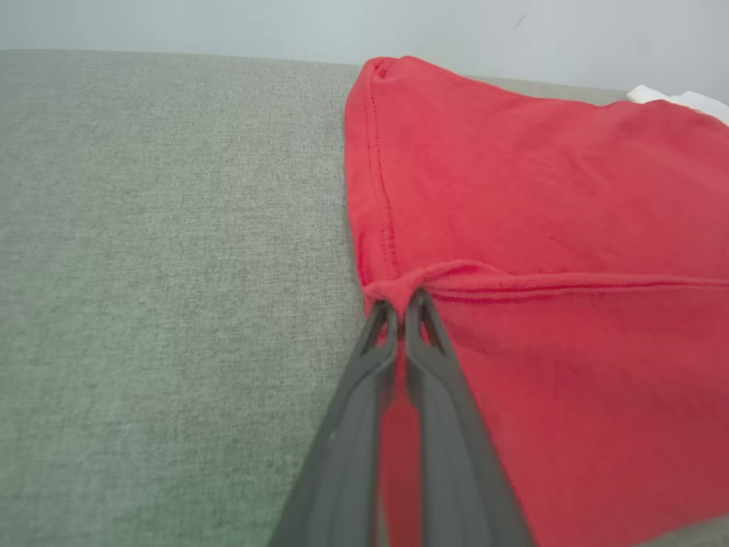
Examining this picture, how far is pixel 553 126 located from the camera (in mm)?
222

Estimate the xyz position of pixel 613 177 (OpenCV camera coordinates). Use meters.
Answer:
(0.142, -0.055, 0.198)

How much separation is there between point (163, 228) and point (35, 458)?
8.6 cm

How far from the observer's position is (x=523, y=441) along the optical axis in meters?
0.111

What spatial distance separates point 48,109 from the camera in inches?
7.99

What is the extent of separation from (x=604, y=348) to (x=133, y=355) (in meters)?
0.165

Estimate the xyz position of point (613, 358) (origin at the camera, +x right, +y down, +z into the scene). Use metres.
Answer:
(0.094, 0.032, 0.129)

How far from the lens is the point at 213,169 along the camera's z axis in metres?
0.177

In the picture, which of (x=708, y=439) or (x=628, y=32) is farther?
(x=628, y=32)

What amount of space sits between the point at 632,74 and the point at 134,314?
24.45 inches

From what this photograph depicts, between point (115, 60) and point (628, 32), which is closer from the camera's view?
point (115, 60)

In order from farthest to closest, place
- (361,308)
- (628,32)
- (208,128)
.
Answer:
(628,32) > (208,128) > (361,308)

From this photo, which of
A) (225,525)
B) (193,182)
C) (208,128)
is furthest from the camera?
(208,128)

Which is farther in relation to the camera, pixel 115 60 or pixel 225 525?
pixel 115 60

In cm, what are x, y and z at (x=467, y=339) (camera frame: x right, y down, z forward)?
(3.8, 2.4, 13.0)

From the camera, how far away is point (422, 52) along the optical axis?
17.19 inches

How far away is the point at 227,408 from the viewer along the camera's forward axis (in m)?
0.113

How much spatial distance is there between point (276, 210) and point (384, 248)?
0.052m

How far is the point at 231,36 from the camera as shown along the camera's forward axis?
1.357ft

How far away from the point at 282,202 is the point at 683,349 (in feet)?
0.585

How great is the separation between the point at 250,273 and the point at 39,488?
0.278 ft

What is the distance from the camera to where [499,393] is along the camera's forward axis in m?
0.120

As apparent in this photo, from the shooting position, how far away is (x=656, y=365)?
128mm
